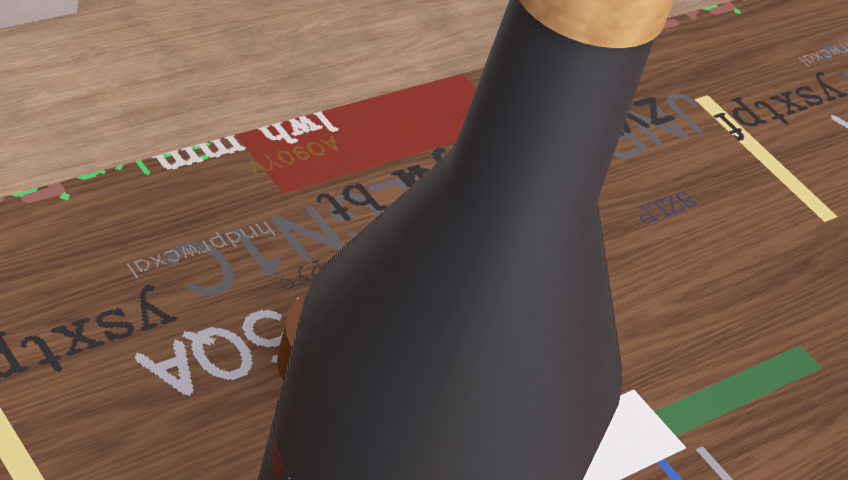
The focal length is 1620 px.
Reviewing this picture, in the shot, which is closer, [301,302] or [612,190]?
[301,302]

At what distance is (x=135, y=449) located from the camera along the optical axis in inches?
22.06

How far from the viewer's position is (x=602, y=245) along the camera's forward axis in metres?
0.34

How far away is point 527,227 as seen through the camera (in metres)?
0.33

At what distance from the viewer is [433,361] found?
337 mm

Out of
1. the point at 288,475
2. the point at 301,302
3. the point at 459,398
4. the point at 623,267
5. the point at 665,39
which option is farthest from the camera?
the point at 665,39

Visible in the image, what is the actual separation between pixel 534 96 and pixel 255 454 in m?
0.29

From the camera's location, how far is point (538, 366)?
33.8cm

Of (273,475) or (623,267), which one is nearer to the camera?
(273,475)

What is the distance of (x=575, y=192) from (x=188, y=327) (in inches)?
12.26

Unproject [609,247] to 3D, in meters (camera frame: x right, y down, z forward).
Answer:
(0.080, 0.003, 0.694)

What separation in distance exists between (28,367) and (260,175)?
143mm

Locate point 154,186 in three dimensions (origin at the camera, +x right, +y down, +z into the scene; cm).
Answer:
(-10.9, -2.2, 65.7)

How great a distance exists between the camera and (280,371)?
599 millimetres

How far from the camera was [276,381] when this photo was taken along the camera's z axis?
0.60 m

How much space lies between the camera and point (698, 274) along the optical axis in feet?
2.28

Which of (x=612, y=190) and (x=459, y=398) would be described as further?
(x=612, y=190)

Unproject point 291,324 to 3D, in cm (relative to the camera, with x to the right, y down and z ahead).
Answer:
(-4.9, 3.1, 59.3)

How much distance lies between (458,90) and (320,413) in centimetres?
40.9

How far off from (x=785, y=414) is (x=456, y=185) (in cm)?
35.4

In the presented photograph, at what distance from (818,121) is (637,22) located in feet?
1.73

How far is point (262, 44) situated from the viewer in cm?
202.9

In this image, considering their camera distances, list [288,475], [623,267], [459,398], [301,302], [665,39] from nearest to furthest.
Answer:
1. [459,398]
2. [288,475]
3. [301,302]
4. [623,267]
5. [665,39]
